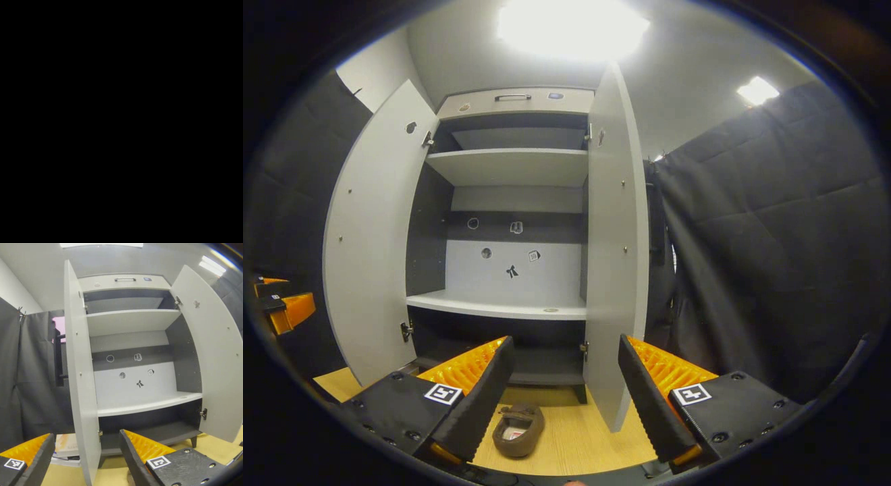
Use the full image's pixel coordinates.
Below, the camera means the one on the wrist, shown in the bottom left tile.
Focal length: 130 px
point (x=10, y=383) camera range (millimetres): 874
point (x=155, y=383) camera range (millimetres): 746
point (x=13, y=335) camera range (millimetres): 1018
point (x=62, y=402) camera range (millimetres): 1067
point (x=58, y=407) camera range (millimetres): 1047
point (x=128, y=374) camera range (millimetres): 751
